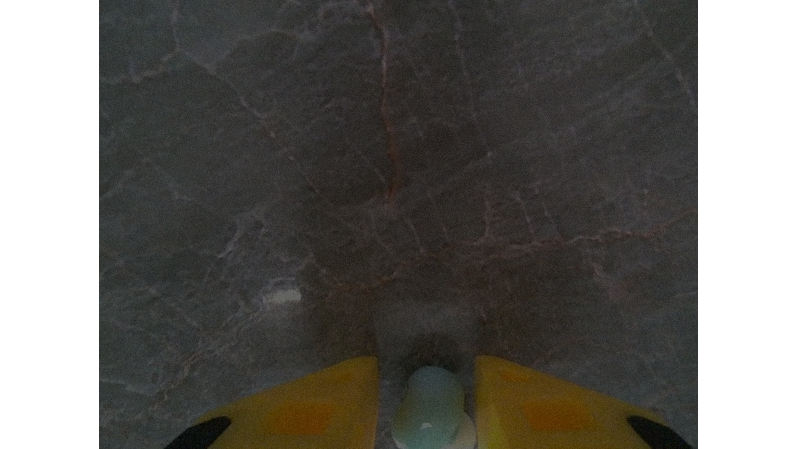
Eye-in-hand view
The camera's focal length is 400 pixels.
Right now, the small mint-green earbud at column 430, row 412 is 1 cm from the gripper tips.
